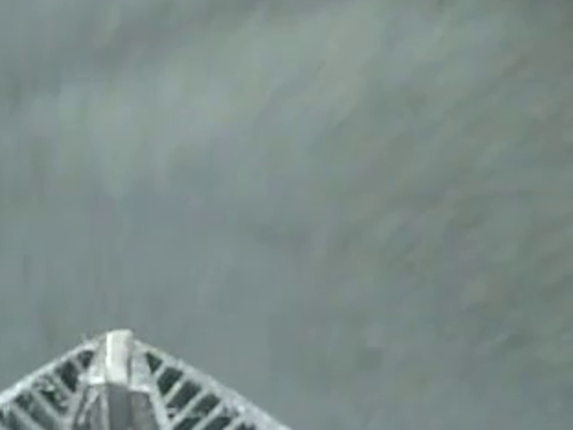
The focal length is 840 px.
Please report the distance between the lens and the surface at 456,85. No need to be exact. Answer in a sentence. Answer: The depth is 18 cm.
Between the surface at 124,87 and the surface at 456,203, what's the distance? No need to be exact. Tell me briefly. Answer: approx 8 cm
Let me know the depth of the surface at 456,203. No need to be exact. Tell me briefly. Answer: Close to 17 cm.
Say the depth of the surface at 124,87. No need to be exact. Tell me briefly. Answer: Roughly 19 cm from the viewpoint.
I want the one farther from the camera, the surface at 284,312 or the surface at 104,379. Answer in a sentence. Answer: The surface at 284,312, it's more distant.
